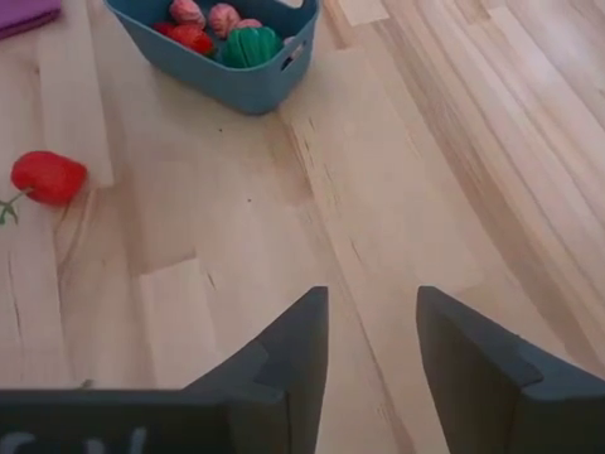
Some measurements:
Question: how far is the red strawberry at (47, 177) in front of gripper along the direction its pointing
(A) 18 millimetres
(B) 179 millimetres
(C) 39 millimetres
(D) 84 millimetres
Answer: (B)

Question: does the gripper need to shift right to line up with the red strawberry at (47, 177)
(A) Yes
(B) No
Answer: (B)

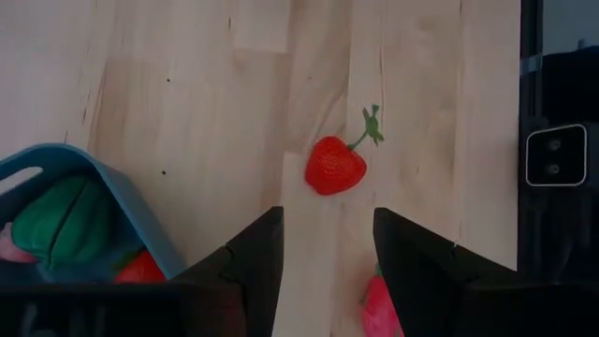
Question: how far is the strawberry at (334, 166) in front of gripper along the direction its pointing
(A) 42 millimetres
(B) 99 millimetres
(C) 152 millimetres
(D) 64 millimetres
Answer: (B)

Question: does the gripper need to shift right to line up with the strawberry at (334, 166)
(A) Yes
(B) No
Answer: (A)

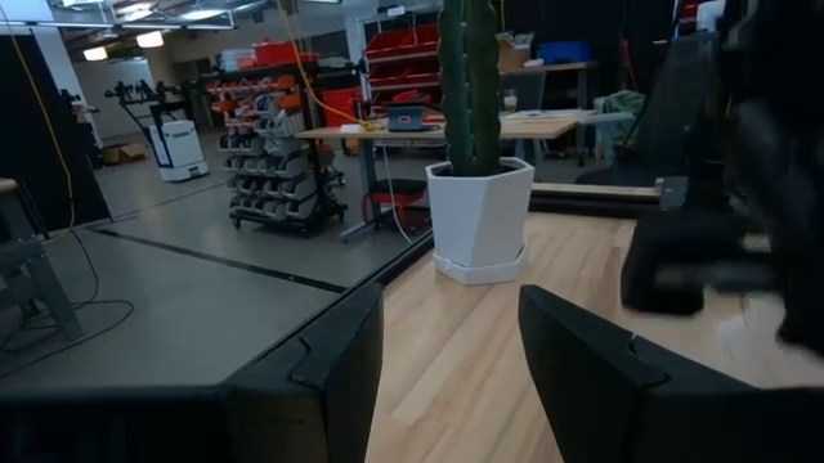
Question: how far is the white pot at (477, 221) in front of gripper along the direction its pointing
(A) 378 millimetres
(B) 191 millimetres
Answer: (A)

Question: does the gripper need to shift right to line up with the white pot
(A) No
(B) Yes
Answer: (B)

